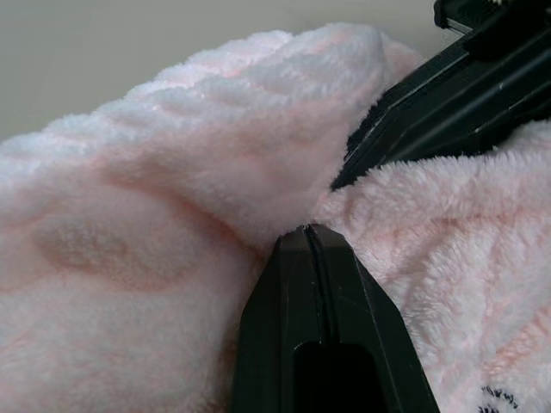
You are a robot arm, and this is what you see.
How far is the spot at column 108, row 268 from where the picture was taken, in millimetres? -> 69
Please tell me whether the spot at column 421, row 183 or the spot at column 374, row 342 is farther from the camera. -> spot at column 421, row 183
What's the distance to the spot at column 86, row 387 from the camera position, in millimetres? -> 60
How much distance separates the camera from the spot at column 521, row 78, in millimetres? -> 81
